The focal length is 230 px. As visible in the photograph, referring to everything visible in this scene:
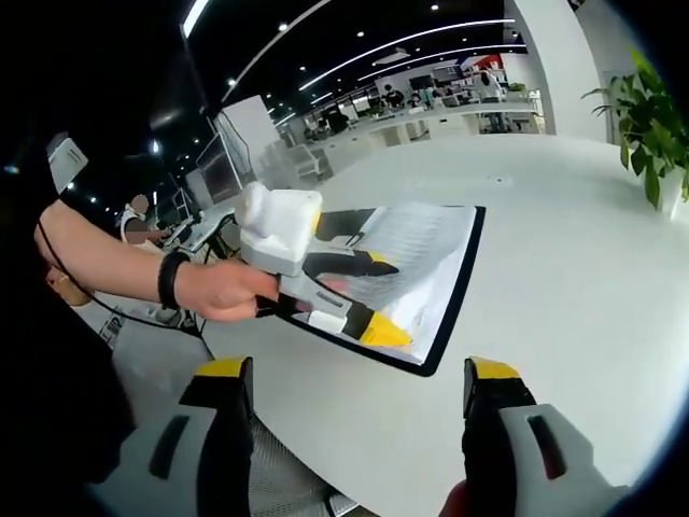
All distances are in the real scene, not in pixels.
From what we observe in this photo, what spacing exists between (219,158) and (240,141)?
3.994 metres

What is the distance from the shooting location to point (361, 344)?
0.795 feet

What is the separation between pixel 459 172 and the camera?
51.7 cm

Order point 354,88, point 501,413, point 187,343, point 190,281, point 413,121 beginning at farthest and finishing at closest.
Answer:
point 354,88 > point 413,121 > point 187,343 > point 190,281 > point 501,413

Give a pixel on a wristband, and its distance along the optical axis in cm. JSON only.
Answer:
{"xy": [168, 278], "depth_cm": 18.7}

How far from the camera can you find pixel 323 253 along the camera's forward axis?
256 mm

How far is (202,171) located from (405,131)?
3.141 m

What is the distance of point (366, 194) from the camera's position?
2.030 feet

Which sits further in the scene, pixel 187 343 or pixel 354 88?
pixel 354 88

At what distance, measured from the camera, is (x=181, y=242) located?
715 mm

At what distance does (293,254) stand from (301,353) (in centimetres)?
14.8

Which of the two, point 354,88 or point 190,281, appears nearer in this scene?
point 190,281

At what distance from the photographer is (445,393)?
0.543ft

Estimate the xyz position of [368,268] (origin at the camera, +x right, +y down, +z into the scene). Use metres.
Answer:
(0.020, 0.007, 0.287)

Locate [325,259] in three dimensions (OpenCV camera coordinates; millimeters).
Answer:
(-31, -5, 261)

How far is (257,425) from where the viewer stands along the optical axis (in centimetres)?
19.5

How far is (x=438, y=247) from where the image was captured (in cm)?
31.3

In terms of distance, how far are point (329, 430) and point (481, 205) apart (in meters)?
0.421
